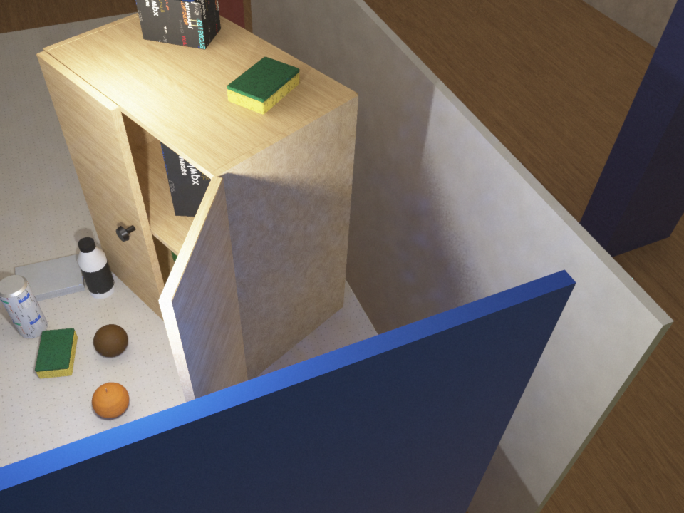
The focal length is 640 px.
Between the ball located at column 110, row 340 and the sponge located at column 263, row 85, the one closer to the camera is the sponge.
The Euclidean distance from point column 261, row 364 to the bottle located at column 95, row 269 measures thirty-eight centimetres.
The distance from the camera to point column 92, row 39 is one hundred three centimetres.
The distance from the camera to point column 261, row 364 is one hundred nineteen centimetres.
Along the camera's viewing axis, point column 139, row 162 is one hundred twenty-one centimetres out.
